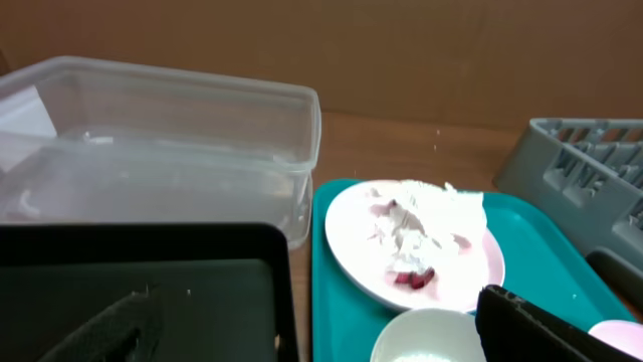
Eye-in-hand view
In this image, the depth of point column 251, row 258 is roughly 31 cm.
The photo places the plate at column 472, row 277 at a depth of 32 cm.
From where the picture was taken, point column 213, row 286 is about 28 cm away.
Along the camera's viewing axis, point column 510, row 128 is 66 cm out.
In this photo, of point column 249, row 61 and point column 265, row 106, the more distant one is point column 249, row 61.
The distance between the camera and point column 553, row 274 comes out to 35 cm.
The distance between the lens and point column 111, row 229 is 27 cm.
